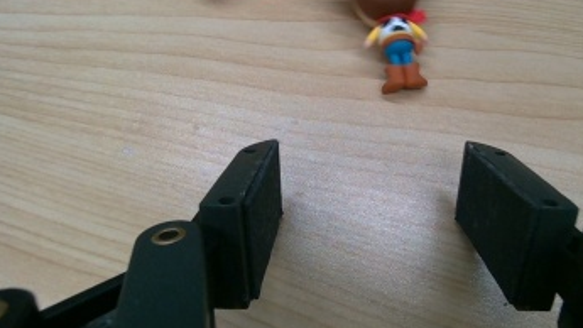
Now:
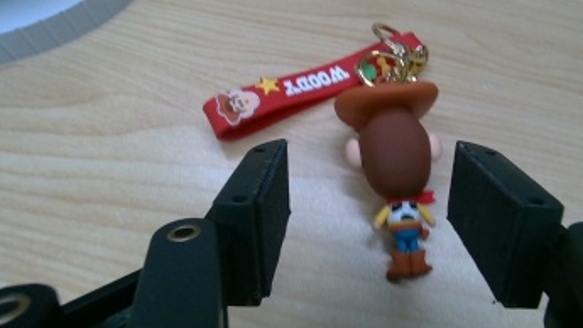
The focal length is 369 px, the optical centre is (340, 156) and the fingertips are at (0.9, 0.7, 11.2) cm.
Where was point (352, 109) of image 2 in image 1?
out of view
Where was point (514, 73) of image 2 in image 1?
out of view
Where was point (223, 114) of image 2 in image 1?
out of view
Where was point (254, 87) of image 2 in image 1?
out of view
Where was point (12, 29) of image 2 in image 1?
out of view
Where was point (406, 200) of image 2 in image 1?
[396, 15]
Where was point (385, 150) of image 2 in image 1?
out of view
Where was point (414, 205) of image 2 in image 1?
[405, 20]
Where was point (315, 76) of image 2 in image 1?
out of view
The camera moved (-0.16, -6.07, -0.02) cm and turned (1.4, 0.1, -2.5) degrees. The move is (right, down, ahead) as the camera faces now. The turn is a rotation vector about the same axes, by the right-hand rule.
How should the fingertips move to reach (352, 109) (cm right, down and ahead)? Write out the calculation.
In image 1: out of view, so can't triangulate
Estimated depth ≈ 13.9 cm
Right of the camera = (x - centre x) · depth / focal length = (352 - 340) · 13.9 / 369 = 0.5 cm
Down from the camera = (y - centre y) · depth / focal length = (109 - 156) · 13.9 / 369 = -1.8 cm
From the fingertips = (right, down, depth) - fingertips = (0.5, -1.8, 13.9) - (0.9, 0.7, 11.2) = (-0.4, -2.5, 2.7) cm
If I closed now, would that point be between the fingertips? no
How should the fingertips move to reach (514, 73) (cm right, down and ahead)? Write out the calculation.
In image 1: out of view, so can't triangulate
Estimated depth ≈ 18.5 cm
Right of the camera = (x - centre x) · depth / focal length = (514 - 340) · 18.5 / 369 = 8.7 cm
Down from the camera = (y - centre y) · depth / focal length = (73 - 156) · 18.5 / 369 = -4.2 cm
From the fingertips = (right, down, depth) - fingertips = (8.7, -4.2, 18.5) - (0.9, 0.7, 11.2) = (7.8, -4.9, 7.3) cm
If I closed now, would that point be between the fingertips? no
